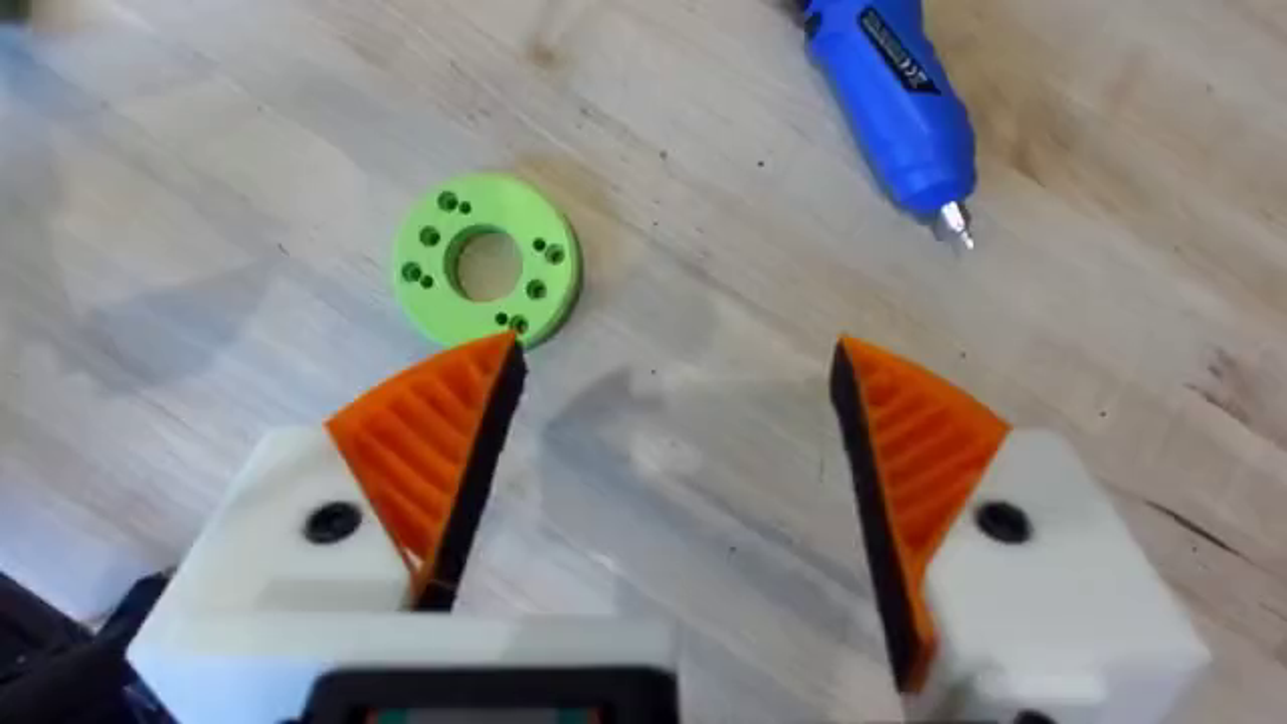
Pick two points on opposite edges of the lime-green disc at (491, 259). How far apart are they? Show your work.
Physical size ≈ 8.9 cm
Edges: (395, 257), (580, 261)
Size in pixels = √((580 - 395)² + (261 - 257)²) = 185 px
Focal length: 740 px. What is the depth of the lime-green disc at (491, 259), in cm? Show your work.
Distance from the camera = focal length · physical size / size in pixels = 740 · 8.9 / 185 = 35.6 cm
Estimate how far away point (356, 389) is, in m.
0.370
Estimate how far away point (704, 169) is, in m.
0.377
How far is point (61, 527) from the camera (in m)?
0.365
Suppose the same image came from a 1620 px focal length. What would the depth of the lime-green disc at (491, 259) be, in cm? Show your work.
Distance from the camera = focal length · physical size / size in pixels = 1620 · 8.9 / 185 = 77.9 cm
